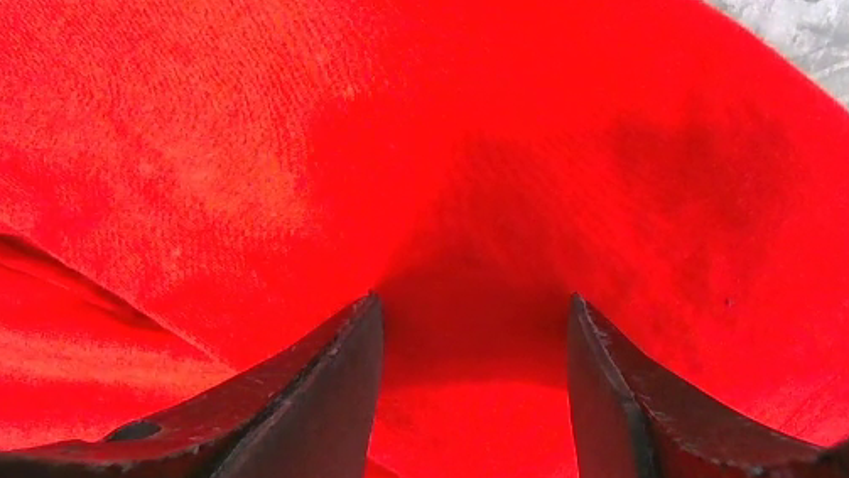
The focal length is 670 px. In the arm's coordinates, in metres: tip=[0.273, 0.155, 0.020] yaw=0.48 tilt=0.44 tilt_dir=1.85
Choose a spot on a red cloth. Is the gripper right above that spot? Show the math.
Red cloth: at (365, 51)
Spot straight below the gripper: (471, 305)
Gap right in the picture ≈ -0.020 m
Gap up in the picture ≈ 0.058 m
Picture right, in the arm's axes = (cos(yaw), sin(yaw)) = (cos(0.48), sin(0.48)) = (0.887, 0.462)
Picture up, in the arm's axes = (-sin(yaw), cos(yaw)) = (-0.462, 0.887)
Move = gap right * picture right + gap up * picture up = -0.020 * (0.887, 0.462) + 0.058 * (-0.462, 0.887) = (-0.045, 0.042) m
Goal = tip + move = (0.273, 0.155) + (-0.045, 0.042) = (0.228, 0.197) m
Length of the move = sqrt((-0.045)^2 + 0.042^2) = 0.062 m
Lined up (within 0.02 m)? 0.062 >= 0.02, so no
